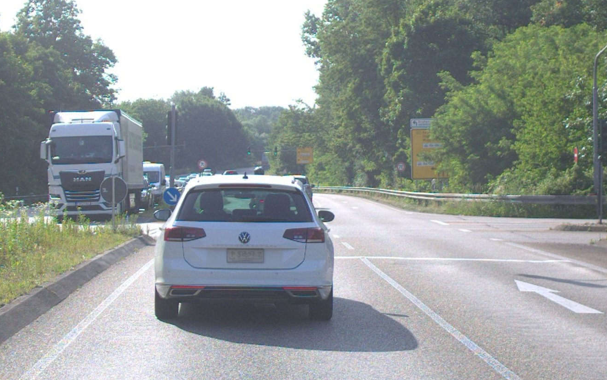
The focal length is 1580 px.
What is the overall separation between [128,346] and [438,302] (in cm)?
571

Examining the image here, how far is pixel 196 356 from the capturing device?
13.0 m

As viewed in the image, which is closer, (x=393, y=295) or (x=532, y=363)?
(x=532, y=363)

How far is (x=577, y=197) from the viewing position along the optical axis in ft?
192

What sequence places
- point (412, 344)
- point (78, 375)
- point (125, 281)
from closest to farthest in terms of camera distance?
point (78, 375) → point (412, 344) → point (125, 281)

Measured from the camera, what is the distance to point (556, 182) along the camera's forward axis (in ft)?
196

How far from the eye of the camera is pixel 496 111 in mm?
78602

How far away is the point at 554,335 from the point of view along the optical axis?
15.4 metres

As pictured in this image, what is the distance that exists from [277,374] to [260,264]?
2.59 metres

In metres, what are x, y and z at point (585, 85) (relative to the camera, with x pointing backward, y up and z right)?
(-68.12, 4.43, 12.08)

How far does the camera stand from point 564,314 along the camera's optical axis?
57.2ft

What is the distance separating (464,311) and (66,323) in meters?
4.49

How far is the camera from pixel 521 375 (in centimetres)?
1208

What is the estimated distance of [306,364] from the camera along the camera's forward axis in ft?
41.0

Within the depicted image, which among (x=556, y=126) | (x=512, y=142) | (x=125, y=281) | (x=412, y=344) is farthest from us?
(x=512, y=142)

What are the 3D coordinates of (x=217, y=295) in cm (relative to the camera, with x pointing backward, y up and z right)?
(-1405, -93, -77)

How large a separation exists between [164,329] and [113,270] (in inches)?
320

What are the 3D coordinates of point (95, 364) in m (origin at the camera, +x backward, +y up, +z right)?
(-12.39, -1.36, -1.63)

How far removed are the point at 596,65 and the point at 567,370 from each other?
56957 millimetres

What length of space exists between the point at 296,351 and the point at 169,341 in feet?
4.33

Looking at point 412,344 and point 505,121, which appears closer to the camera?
point 412,344

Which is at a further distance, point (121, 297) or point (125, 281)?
point (125, 281)

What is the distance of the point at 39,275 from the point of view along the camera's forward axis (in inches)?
772
